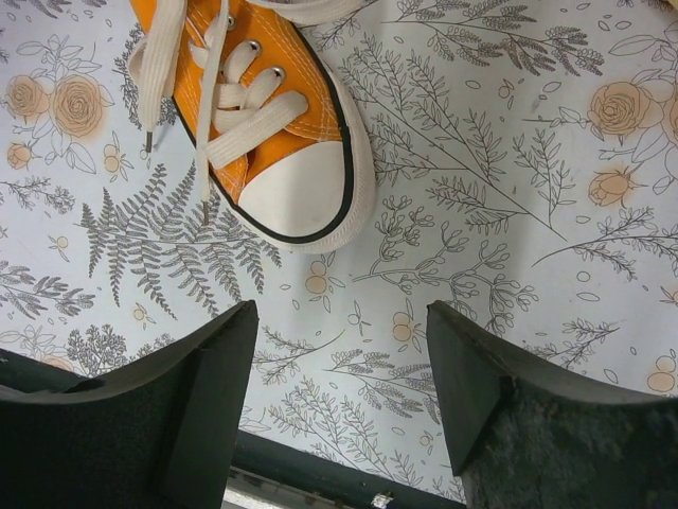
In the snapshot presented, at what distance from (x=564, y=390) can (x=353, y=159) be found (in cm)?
15.3

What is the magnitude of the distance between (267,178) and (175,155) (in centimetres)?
9.1

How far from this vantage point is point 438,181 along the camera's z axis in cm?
22.9

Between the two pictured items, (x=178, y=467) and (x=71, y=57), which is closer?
(x=178, y=467)

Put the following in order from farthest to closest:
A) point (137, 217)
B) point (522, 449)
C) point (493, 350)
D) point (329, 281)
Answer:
point (137, 217)
point (329, 281)
point (493, 350)
point (522, 449)

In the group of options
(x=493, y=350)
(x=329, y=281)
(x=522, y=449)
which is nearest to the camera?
(x=522, y=449)

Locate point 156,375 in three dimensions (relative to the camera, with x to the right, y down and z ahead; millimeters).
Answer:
(-36, 22, 80)

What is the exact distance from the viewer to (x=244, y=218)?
0.721 ft

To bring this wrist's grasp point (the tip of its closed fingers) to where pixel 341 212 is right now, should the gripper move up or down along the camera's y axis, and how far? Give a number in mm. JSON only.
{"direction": "up", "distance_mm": 41}

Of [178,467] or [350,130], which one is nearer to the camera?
[178,467]

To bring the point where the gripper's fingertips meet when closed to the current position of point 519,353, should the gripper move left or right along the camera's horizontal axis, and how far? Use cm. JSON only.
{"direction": "right", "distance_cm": 4.1}

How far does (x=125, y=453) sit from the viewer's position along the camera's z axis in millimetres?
61

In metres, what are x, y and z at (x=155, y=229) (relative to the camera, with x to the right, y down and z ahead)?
(-0.121, -0.019, 0.266)

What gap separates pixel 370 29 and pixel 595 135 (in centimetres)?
13.2

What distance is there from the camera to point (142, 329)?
27.6 cm

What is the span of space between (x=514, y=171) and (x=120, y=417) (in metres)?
0.215

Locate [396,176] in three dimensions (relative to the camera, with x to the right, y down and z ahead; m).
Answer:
(0.030, -0.046, 0.233)

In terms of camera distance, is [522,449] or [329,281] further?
[329,281]

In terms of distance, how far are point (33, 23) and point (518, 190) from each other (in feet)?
1.048

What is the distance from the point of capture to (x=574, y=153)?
214 millimetres

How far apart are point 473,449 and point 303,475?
21.4 cm

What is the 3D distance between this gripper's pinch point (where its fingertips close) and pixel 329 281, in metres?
0.098

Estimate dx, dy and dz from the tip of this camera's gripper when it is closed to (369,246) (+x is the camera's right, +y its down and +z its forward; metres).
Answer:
(0.016, -0.026, 0.091)

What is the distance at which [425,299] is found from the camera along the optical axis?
238 mm

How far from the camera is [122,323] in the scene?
0.914 ft

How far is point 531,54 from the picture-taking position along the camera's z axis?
0.699 ft

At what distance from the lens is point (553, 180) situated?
0.714ft
